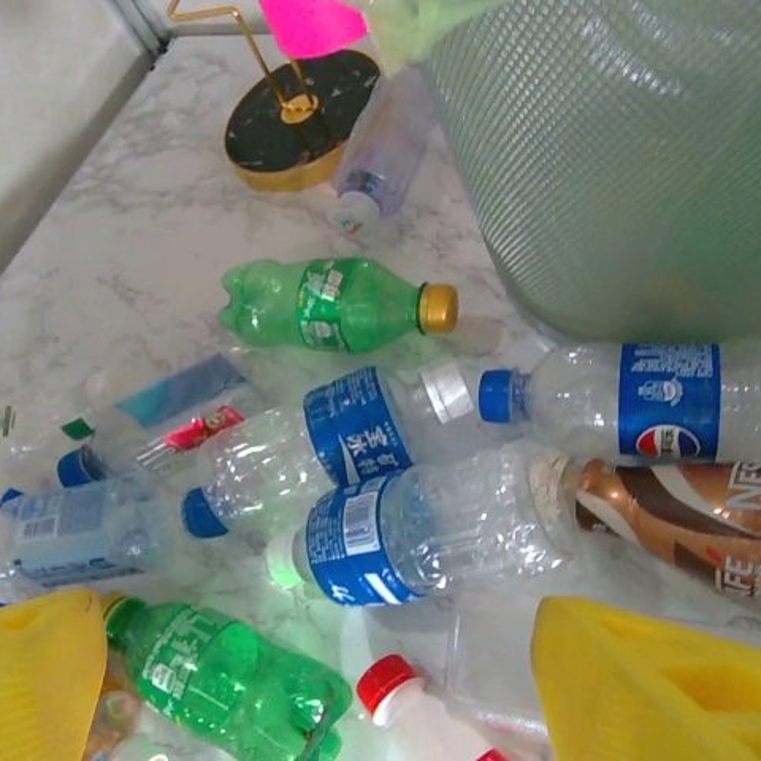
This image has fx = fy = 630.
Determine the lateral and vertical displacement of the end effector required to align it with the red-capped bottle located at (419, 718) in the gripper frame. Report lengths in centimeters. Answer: Move 5.1 centimeters to the right and 21.3 centimeters down.
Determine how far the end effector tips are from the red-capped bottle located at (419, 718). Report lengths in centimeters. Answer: Distance is 26.4 centimeters.
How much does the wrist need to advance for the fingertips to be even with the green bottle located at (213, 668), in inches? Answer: 6.0 inches ahead.
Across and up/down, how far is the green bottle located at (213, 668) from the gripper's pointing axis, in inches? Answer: To line the gripper up with the green bottle located at (213, 668) in its own frame, it should move 2.1 inches to the left and 7.3 inches down.
